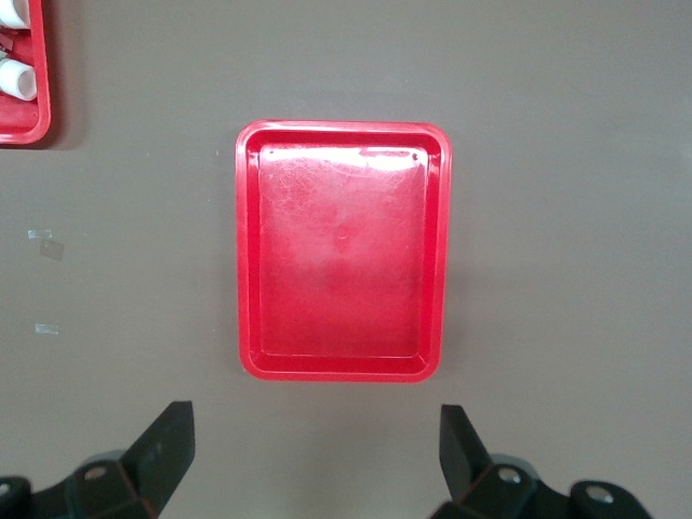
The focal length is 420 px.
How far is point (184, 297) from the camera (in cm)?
56.9
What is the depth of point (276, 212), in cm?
55.1
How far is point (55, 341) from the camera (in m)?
0.578
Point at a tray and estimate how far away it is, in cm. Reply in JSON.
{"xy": [342, 200], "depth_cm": 54.9}
